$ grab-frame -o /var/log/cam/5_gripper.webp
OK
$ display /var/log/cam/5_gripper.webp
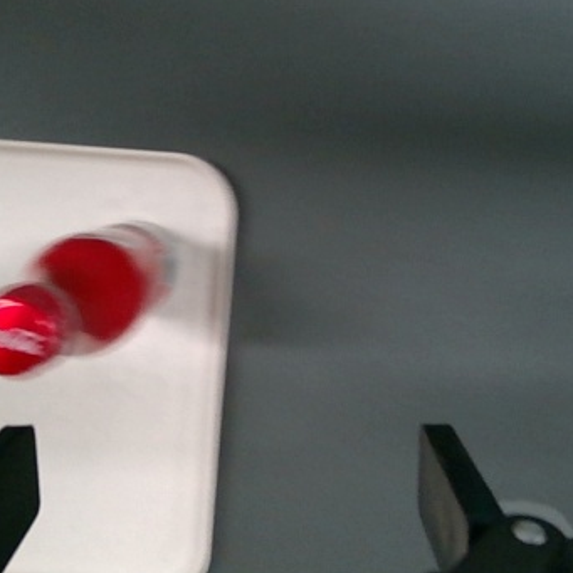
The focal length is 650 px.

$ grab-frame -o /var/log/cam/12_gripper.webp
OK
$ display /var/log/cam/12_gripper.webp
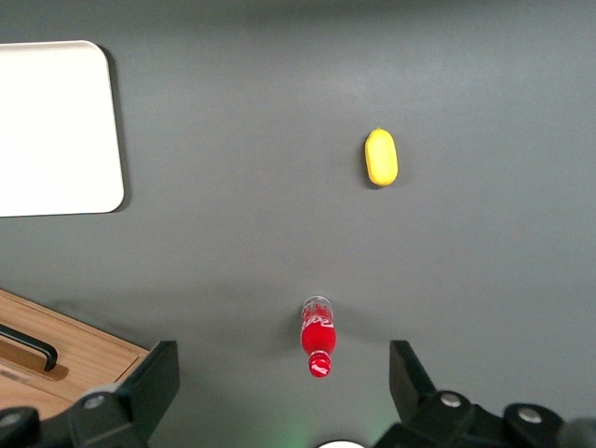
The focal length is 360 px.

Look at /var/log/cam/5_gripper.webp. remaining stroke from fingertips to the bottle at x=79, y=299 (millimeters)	100
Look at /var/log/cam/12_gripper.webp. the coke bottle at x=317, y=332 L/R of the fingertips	right
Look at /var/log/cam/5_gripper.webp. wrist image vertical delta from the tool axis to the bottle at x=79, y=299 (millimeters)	up: 8
